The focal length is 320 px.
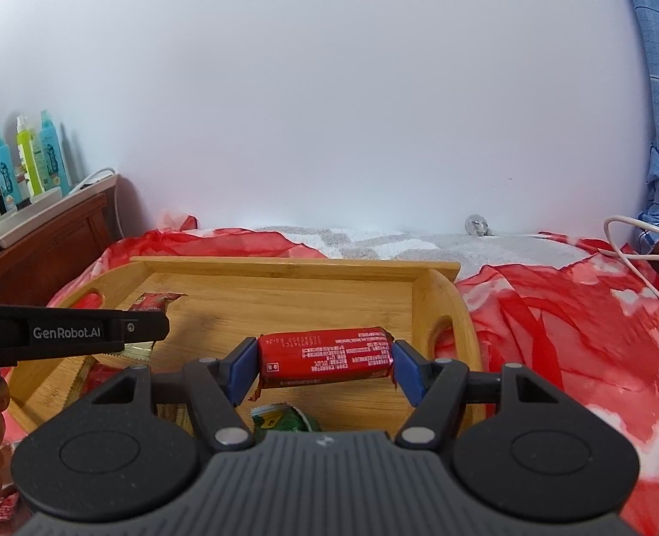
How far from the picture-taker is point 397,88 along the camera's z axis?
0.369m

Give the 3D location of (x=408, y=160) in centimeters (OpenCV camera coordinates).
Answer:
(10.9, -14.8, 41.6)

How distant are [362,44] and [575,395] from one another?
1.443 feet

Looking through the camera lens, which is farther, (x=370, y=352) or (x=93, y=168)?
(x=93, y=168)

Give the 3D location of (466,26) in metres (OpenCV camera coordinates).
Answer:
(0.177, -0.312, 0.298)

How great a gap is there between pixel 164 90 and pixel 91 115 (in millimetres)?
224

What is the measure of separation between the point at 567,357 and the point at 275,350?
0.202 meters

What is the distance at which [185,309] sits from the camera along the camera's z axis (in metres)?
0.270

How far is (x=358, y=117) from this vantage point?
402 mm

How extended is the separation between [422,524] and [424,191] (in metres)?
0.441

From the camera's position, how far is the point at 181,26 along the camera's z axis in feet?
1.198

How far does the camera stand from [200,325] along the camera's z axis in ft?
0.817

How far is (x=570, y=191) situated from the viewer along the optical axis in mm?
366

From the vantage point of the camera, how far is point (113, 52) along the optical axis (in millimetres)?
399

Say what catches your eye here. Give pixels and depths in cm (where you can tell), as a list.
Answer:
- dark wooden cabinet (51, 246)
- green wrapper (285, 420): 13.5 cm
- red snack bar (325, 358): 13.4 cm
- tray (287, 266): 29.6 cm

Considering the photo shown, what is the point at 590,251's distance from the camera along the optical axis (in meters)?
0.332

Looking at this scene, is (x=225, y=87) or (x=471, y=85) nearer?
(x=471, y=85)

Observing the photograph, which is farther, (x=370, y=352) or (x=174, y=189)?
(x=174, y=189)
